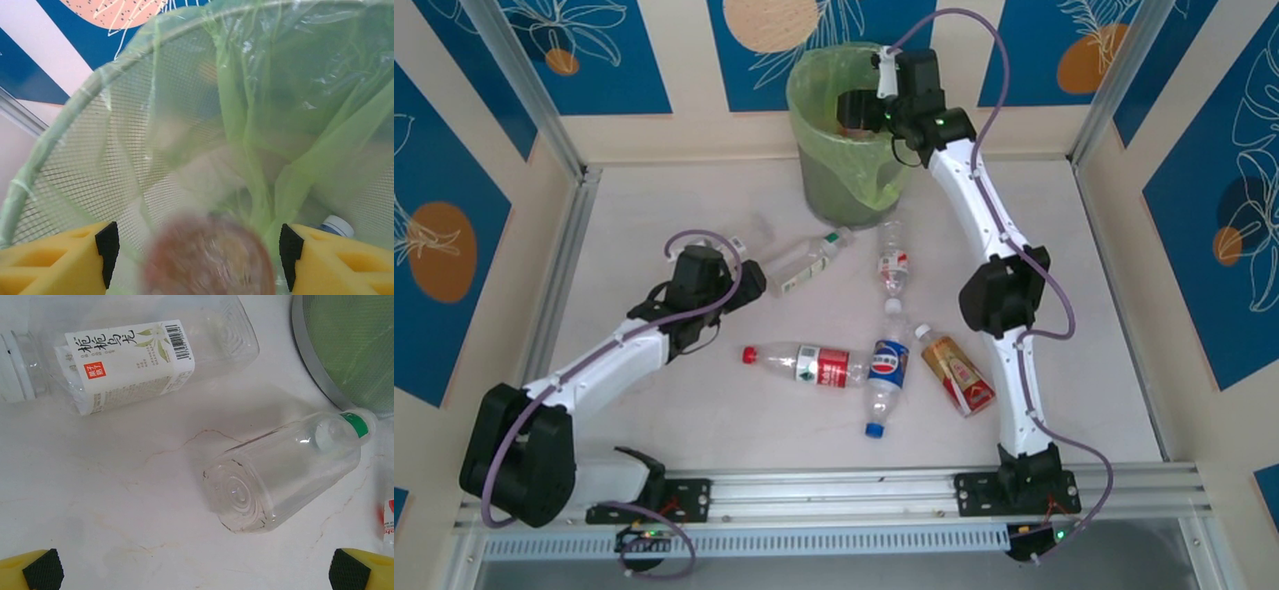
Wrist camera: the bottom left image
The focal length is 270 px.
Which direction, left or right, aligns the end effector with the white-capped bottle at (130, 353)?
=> It's left for the white-capped bottle at (130, 353).
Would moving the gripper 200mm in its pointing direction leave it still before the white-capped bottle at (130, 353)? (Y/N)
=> N
